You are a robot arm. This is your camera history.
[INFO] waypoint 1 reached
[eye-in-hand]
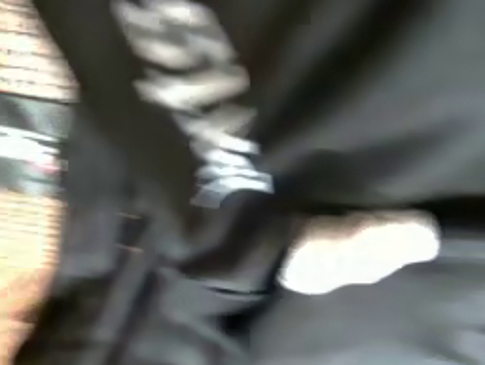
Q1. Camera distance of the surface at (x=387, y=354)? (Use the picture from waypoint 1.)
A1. 194 mm.

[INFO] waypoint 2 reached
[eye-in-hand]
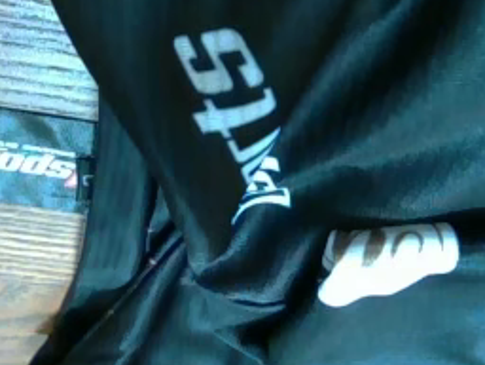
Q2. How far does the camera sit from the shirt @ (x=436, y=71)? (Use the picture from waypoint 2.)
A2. 92 mm.

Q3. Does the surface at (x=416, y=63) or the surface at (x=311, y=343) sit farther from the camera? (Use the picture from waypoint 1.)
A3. The surface at (x=311, y=343).

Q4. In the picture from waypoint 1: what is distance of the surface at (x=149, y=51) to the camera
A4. 116 mm.

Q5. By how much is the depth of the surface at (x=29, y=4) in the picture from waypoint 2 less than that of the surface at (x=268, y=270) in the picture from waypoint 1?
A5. 52 mm.

